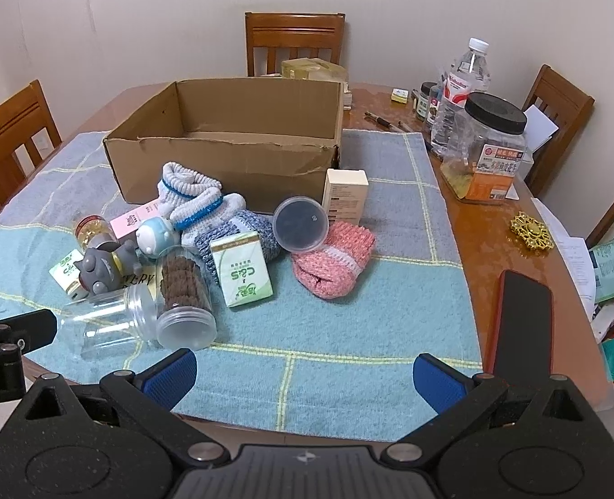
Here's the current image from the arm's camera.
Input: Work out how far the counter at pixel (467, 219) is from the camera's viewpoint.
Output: Looks like 17.0 in.
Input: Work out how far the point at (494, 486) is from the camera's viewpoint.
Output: Looks like 1.5 in.
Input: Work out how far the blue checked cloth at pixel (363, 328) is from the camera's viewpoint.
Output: Looks like 12.1 in.
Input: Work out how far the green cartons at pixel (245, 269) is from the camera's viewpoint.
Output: Looks like 12.2 in.
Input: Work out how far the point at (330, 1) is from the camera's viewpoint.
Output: Looks like 41.7 in.
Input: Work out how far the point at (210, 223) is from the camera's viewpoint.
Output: Looks like 13.7 in.
